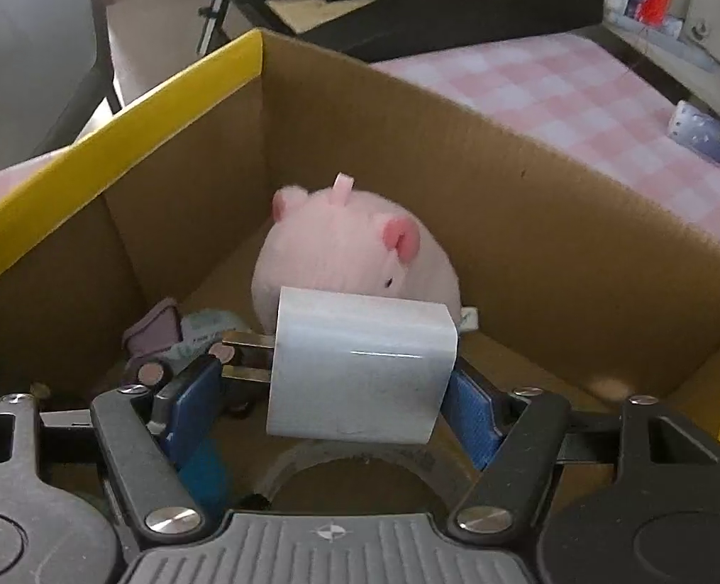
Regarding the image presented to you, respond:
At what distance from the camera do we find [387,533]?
0.190 ft

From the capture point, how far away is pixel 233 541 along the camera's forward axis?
0.179ft

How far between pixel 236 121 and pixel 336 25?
0.804 ft

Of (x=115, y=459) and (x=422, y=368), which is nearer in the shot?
(x=115, y=459)

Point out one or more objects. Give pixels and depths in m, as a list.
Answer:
- pig (347, 252): 0.145 m
- white charger (362, 373): 0.127 m
- pink checked tablecloth (596, 103): 0.397 m
- box (489, 195): 0.197 m

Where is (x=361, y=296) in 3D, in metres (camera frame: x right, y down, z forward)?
(0.000, 0.001, 0.134)

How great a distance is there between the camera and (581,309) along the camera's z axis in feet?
0.675

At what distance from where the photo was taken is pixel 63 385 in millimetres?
209

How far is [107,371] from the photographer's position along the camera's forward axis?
235 mm

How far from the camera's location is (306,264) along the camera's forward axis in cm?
14.7

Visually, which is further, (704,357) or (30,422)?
(704,357)

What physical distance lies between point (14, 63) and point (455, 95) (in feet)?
3.295

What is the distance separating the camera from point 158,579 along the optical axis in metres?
0.048

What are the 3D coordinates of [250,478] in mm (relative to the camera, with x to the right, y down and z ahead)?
(-46, 81, 215)

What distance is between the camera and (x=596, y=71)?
0.429m

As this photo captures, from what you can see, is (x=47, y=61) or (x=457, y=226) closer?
(x=457, y=226)

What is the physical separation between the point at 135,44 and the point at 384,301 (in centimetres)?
205.6

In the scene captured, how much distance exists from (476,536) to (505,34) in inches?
19.41
